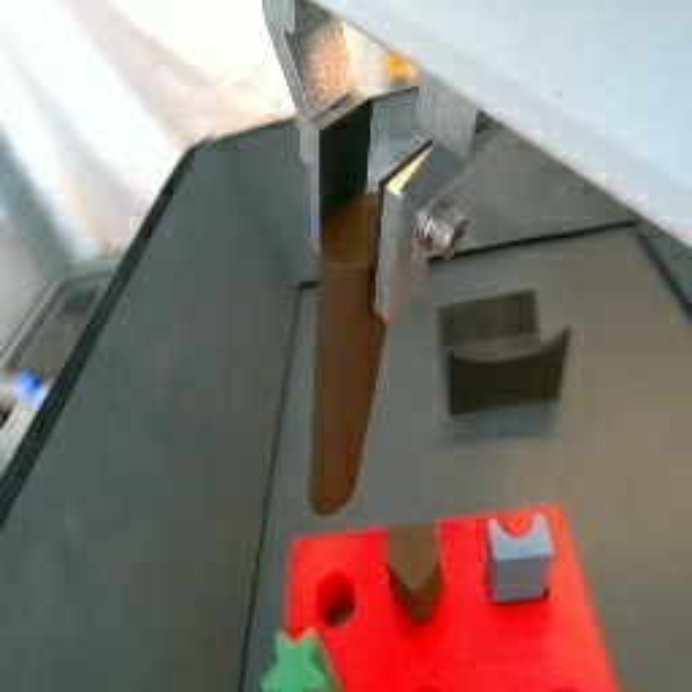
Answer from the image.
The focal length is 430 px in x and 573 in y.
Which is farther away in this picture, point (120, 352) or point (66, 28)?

point (66, 28)

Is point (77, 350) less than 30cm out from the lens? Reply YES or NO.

NO

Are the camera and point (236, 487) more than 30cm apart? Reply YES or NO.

YES

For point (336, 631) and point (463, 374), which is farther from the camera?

point (463, 374)

